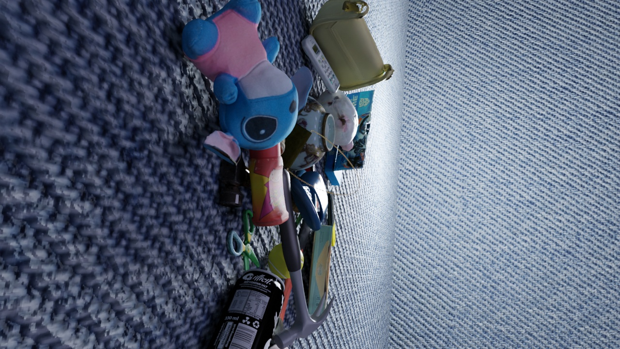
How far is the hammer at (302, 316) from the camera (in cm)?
89.8
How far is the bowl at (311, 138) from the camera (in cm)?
85.4
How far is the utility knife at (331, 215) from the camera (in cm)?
120.2
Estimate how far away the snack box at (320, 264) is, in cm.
102.7
